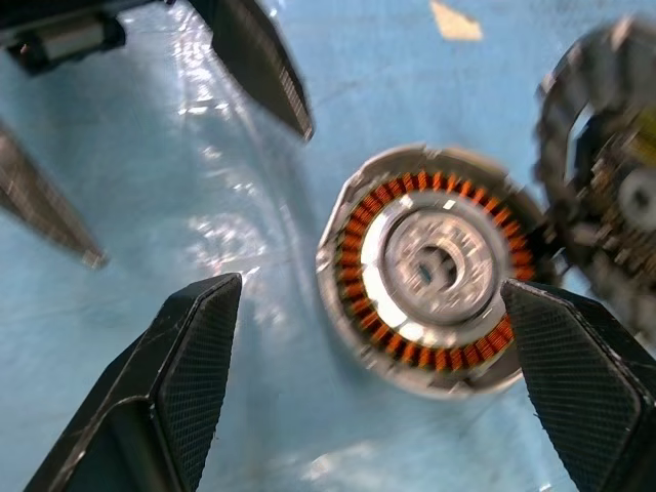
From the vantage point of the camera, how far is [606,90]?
0.11 meters

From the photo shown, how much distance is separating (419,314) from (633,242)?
6.7cm

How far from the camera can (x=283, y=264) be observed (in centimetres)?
16.4

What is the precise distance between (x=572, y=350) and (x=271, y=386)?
0.343ft

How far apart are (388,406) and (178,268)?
9.6 cm

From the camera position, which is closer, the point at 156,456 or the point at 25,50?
the point at 156,456

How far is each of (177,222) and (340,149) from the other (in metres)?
0.08

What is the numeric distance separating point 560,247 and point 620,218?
0.080 ft

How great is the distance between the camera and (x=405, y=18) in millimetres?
217

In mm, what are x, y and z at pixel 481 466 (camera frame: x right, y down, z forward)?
(59, 82, 152)

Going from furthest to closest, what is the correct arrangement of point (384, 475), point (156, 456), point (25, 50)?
point (384, 475) > point (25, 50) > point (156, 456)

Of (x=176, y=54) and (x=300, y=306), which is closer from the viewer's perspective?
(x=300, y=306)

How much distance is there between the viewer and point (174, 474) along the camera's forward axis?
2.51 inches

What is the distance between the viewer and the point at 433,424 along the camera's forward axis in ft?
0.50

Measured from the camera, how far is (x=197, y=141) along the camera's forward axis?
0.17m

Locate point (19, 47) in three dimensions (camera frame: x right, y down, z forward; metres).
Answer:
(-0.088, -0.059, 0.116)

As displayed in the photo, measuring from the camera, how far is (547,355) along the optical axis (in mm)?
84

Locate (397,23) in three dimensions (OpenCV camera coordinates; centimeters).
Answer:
(3.9, -12.1, 21.5)

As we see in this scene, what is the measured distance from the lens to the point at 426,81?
20.5cm

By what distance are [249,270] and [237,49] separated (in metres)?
0.08

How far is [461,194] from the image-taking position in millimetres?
152

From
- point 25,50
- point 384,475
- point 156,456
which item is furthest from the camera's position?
point 384,475

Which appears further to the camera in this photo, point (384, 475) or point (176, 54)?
point (176, 54)
